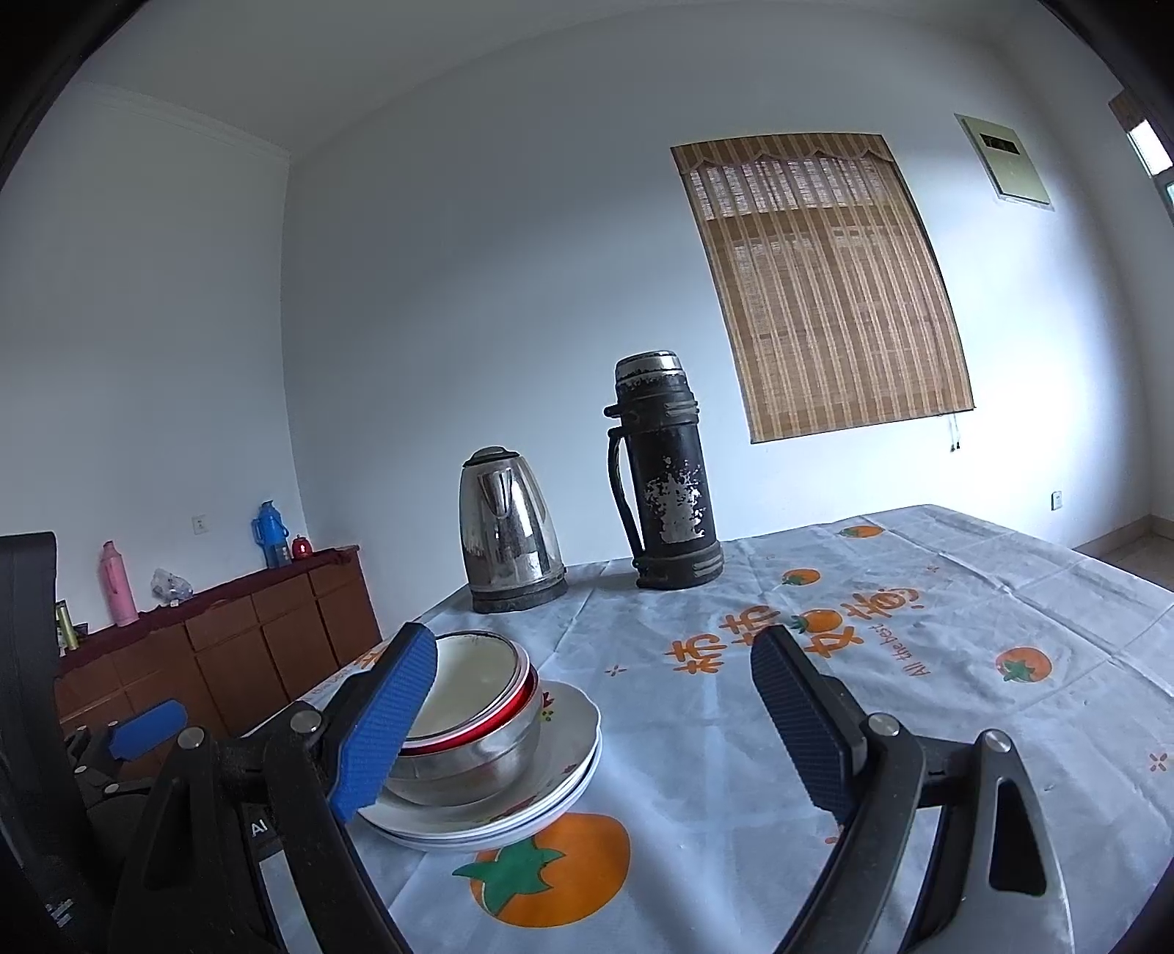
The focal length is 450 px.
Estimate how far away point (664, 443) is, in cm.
60.8
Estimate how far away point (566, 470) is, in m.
2.020
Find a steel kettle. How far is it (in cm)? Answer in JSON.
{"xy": [515, 568], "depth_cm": 68.3}
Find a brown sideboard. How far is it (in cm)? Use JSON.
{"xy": [238, 650], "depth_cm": 144.7}
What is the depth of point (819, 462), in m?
1.780
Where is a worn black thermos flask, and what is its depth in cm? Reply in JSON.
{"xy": [679, 555], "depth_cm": 62.1}
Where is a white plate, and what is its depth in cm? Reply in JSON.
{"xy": [569, 730], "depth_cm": 27.3}
